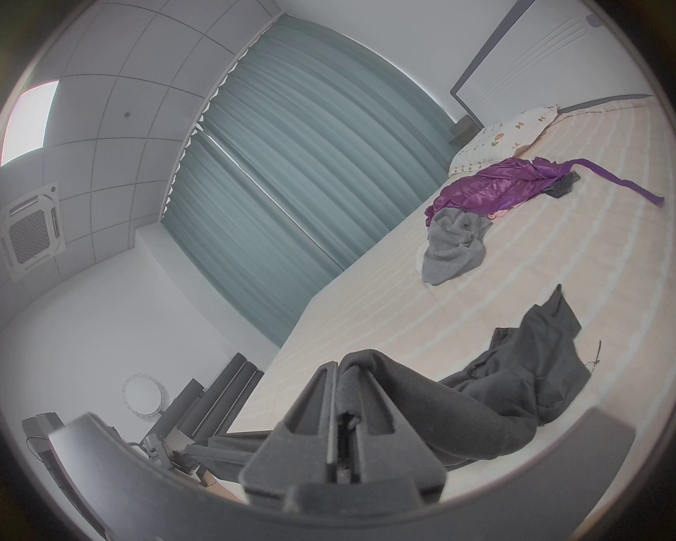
Question: Give the depth of the spot at pixel 274,254 relative to the camera.
Options: 0.97 m | 3.89 m | 7.79 m | 1.94 m
Answer: 1.94 m

Question: Give the depth of the spot at pixel 249,366 relative to the camera.
Options: 7.18 m | 13.32 m | 2.08 m | 3.87 m
Answer: 2.08 m

Question: Give the depth of the spot at pixel 413,137 relative to the camera.
Options: 1.26 m | 1.77 m
Answer: 1.26 m

